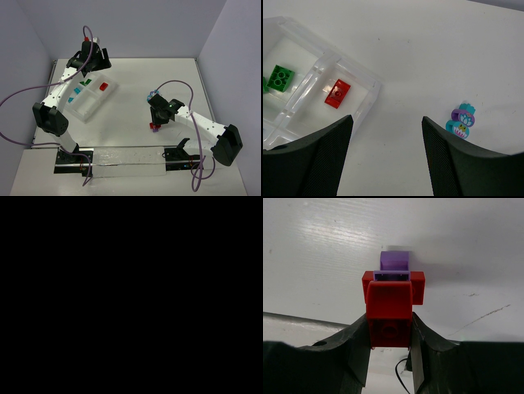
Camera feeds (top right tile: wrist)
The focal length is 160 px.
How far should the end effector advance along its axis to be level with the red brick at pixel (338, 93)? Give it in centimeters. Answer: Roughly 15.1 centimeters
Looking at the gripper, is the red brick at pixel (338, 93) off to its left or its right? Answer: Left
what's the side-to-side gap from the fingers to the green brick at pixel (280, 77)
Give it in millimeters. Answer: Left by 224 millimeters
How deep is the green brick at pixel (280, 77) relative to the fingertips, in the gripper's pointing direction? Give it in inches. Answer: Roughly 6.1 inches
